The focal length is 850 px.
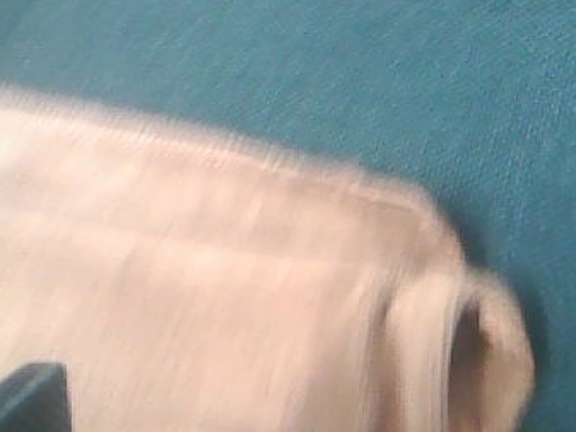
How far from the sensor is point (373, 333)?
0.646 feet

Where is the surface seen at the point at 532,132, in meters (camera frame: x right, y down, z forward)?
(0.060, -0.021, 0.208)

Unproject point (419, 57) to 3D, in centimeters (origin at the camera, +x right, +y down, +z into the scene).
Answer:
(3.5, -4.2, 22.4)

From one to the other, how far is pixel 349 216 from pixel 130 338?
2.46 inches

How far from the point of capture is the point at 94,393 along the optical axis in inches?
8.38

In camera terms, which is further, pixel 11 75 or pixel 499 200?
pixel 11 75

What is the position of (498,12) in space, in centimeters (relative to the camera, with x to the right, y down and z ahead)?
(5.6, -5.4, 22.3)

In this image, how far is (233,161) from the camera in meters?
0.23

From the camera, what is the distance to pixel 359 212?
211 mm

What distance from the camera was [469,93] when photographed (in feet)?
0.71

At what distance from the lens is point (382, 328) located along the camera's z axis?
19.8 centimetres

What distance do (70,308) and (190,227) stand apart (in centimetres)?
3.7

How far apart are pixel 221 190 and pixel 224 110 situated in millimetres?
24

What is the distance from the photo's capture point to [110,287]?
0.22m

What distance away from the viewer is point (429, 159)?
0.21 metres

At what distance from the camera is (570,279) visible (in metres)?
0.19

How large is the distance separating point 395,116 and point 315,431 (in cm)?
8.1

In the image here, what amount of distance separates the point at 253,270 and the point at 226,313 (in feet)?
0.04

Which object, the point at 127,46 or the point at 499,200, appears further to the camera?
the point at 127,46

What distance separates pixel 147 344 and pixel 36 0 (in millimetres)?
120
